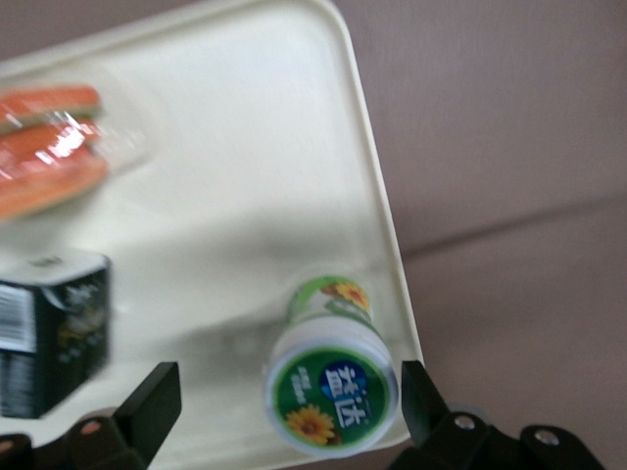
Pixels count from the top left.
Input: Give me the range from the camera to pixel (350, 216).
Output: About 21.6 centimetres.
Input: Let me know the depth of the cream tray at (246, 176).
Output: It's roughly 21.4 centimetres from the lens.
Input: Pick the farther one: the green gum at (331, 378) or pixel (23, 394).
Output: Probably pixel (23, 394).
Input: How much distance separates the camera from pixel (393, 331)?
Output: Around 22.7 centimetres.
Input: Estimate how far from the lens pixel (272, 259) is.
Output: Estimated at 22.3 centimetres.
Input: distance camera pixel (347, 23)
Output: Looks like 19.8 centimetres.
